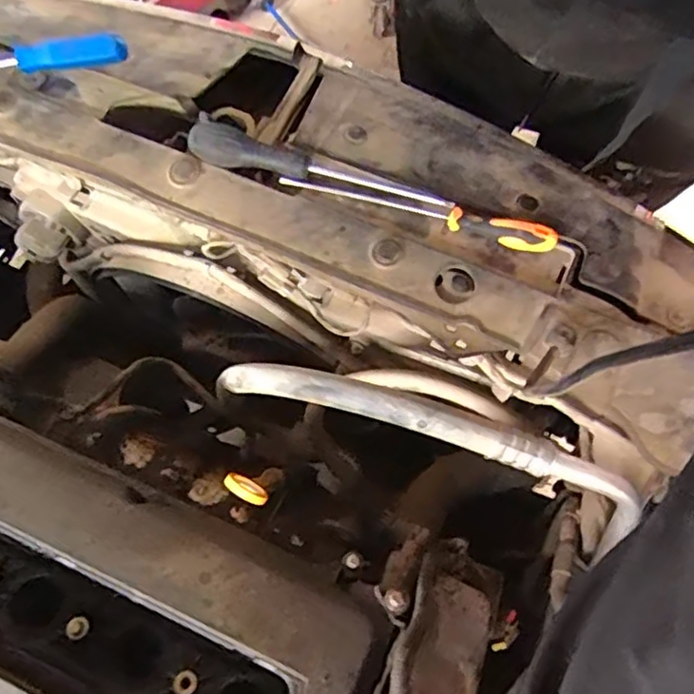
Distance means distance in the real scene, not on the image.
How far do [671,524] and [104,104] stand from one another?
559 millimetres

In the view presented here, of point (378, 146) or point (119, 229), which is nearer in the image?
point (378, 146)

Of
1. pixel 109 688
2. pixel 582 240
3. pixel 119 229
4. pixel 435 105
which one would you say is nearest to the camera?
pixel 109 688

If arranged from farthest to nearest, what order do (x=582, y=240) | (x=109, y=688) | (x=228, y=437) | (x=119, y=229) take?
(x=228, y=437)
(x=119, y=229)
(x=582, y=240)
(x=109, y=688)

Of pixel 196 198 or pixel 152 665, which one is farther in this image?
pixel 196 198

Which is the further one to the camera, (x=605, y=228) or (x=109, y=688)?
(x=605, y=228)

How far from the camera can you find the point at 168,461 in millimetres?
623

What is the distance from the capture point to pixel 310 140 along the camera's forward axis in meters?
0.555

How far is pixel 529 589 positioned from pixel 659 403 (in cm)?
35.9

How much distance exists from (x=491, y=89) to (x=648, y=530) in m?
0.557

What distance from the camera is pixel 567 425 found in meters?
0.682

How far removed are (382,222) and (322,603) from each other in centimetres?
29.5

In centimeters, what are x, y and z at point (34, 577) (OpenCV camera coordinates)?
(-23.8, 17.5, 48.8)

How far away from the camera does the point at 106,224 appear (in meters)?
0.695

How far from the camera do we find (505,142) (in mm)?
561

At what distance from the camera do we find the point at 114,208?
69.5cm

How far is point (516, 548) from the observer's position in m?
0.850

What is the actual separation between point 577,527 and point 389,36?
4.376ft

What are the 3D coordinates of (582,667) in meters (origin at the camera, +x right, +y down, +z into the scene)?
(0.097, 0.133, 0.265)

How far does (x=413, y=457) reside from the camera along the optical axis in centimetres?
72.1

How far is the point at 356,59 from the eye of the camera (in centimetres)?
159.7

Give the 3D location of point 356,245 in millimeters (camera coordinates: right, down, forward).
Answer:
(8, -82, 519)

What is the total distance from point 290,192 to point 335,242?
0.217 ft
